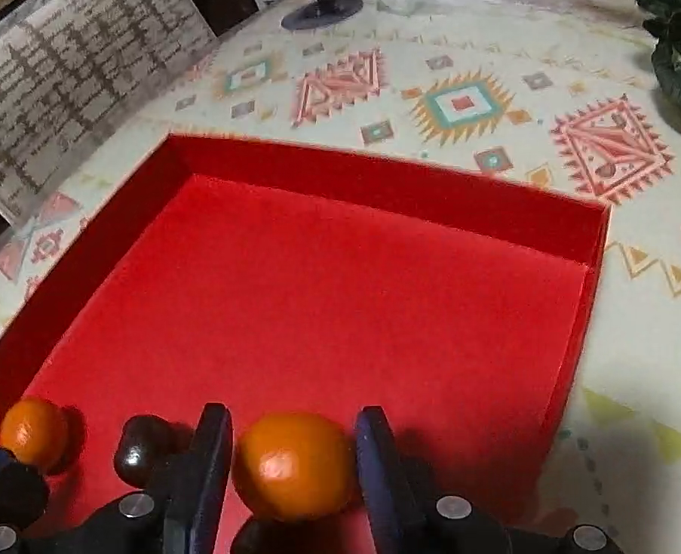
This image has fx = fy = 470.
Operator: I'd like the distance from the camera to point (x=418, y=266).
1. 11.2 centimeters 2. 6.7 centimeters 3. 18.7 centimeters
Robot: 3
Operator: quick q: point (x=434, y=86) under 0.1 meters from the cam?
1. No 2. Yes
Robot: 1
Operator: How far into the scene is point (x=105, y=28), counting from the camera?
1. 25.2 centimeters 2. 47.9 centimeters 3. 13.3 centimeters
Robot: 2
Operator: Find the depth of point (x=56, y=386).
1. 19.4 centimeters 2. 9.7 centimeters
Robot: 1
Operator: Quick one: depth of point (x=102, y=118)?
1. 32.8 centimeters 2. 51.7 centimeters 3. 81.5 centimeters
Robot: 2
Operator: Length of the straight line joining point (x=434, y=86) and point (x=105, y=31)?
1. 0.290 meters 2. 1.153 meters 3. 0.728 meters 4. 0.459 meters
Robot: 4
